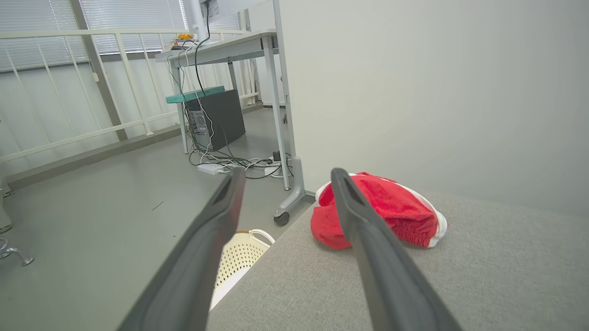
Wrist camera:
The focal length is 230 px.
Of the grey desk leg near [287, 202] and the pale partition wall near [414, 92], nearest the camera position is the pale partition wall.
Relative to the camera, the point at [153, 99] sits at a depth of 2402mm.
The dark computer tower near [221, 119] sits 1893mm from the camera.
